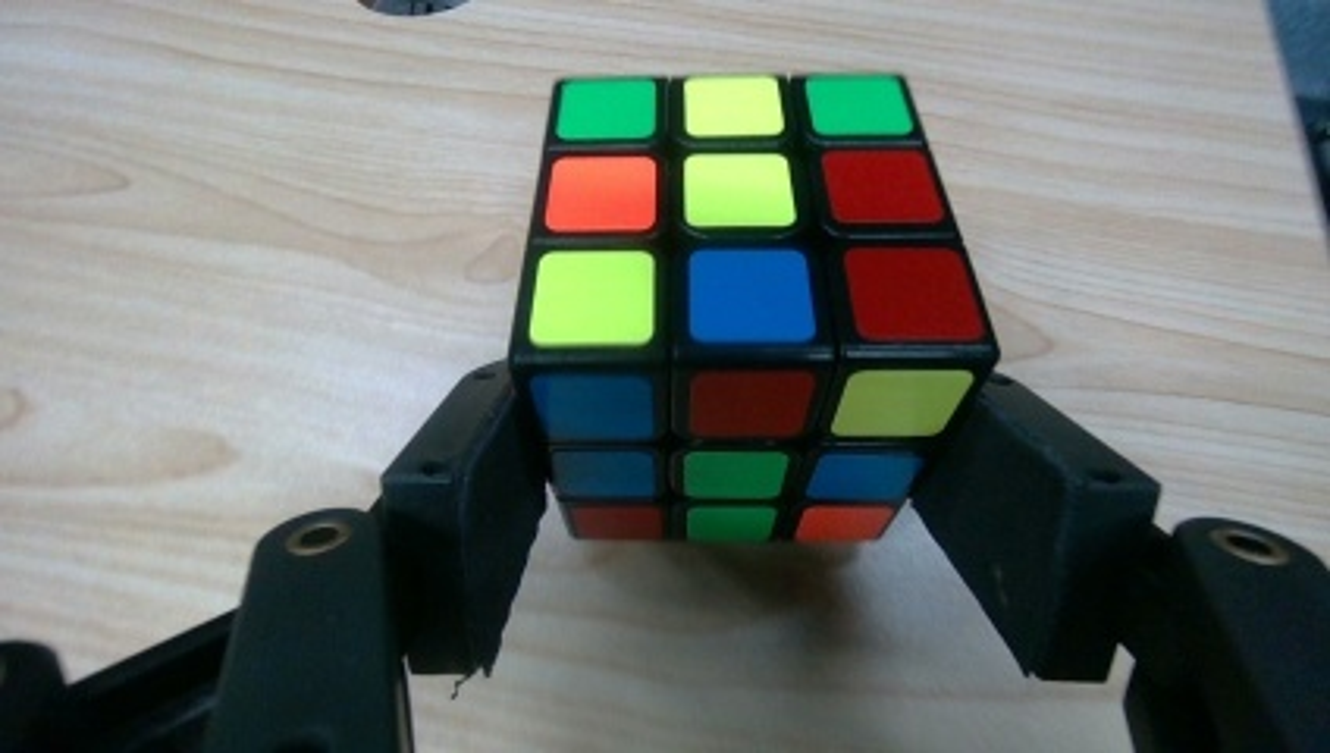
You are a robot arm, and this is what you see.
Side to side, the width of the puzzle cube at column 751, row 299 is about 49 mm.
